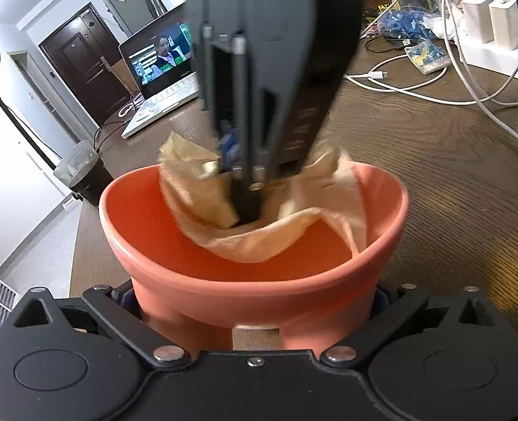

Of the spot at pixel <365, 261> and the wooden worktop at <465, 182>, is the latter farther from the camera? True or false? True.
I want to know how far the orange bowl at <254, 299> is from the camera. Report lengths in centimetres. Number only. 7.0
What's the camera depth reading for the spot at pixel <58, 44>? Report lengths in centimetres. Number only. 271.6
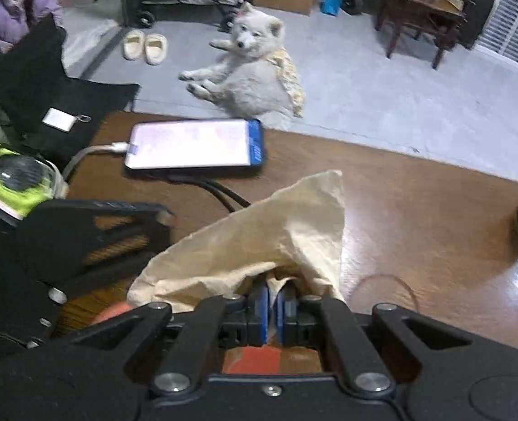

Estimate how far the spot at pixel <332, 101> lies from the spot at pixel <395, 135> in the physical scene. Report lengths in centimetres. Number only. 35.7
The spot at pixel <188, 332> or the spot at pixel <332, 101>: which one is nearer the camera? spot at pixel <188, 332>
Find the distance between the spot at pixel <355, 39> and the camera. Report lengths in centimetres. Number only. 199.5
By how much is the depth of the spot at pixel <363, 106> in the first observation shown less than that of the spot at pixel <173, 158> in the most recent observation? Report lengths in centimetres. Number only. 6.7
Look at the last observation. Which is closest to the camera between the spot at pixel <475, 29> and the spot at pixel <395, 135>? spot at pixel <395, 135>
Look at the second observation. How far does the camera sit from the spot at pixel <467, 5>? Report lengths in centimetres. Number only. 179.0
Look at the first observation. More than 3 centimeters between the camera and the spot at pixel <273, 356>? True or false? True.
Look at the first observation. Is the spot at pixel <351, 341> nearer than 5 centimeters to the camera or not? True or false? False.
